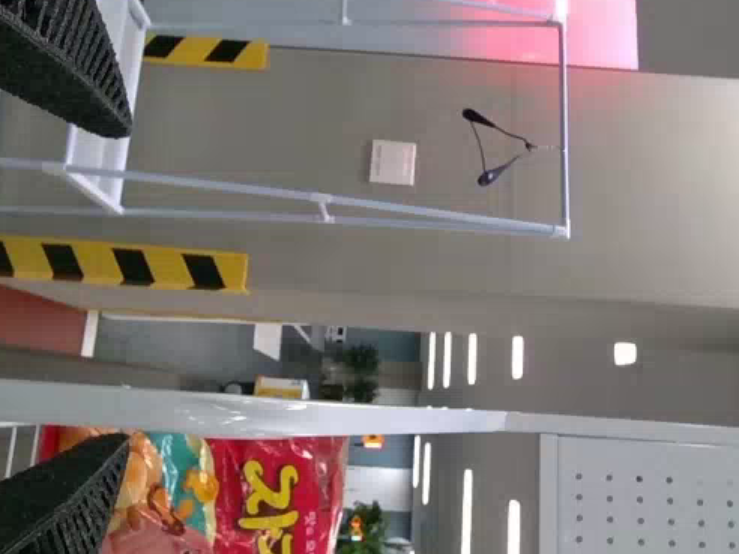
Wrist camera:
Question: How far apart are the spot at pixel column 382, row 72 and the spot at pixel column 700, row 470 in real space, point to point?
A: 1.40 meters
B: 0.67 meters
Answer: A

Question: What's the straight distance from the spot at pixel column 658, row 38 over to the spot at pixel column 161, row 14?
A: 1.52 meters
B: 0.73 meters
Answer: A

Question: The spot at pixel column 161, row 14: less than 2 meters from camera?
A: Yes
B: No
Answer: A

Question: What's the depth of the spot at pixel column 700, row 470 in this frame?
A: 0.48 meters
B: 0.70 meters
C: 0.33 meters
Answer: A

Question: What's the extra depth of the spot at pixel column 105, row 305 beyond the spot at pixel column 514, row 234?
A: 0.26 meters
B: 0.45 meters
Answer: B

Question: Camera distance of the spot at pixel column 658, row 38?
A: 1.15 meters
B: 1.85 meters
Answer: B

